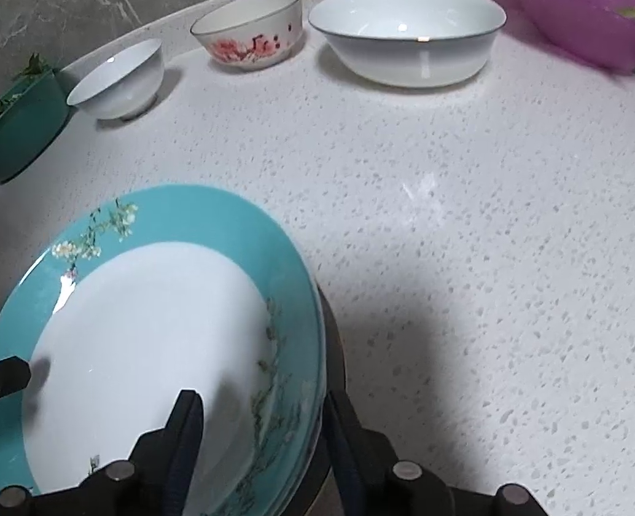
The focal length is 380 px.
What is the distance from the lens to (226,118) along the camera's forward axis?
0.294m

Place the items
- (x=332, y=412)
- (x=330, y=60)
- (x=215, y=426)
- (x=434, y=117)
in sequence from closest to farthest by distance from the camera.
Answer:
(x=332, y=412) → (x=215, y=426) → (x=434, y=117) → (x=330, y=60)

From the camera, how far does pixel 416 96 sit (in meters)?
0.258

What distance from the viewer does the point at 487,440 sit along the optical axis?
12.8cm

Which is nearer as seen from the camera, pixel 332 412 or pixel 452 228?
pixel 332 412

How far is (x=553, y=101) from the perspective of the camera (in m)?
0.232

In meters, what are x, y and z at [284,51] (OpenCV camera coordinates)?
(-0.024, -0.199, 0.319)

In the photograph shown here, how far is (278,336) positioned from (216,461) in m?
0.058

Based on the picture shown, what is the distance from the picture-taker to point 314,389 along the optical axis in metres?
0.110

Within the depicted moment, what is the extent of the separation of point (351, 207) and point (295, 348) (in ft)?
0.336

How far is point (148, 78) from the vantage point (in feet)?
1.013

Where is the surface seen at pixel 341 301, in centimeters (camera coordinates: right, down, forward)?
(1.2, 2.1, 17.8)

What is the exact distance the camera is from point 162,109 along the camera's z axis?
341 millimetres

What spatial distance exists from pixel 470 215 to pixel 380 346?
8.8cm

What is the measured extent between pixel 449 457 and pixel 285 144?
21.7 centimetres

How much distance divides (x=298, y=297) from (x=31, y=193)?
38.5 centimetres

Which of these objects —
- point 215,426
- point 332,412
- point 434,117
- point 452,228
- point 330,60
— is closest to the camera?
point 332,412

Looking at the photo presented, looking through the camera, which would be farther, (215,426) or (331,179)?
(331,179)

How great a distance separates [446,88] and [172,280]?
0.240 m

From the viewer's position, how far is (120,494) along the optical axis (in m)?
0.056

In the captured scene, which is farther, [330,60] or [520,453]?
[330,60]

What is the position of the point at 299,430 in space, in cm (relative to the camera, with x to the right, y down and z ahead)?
(-0.4, 5.3, 10.6)

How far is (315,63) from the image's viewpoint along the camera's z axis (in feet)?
1.039
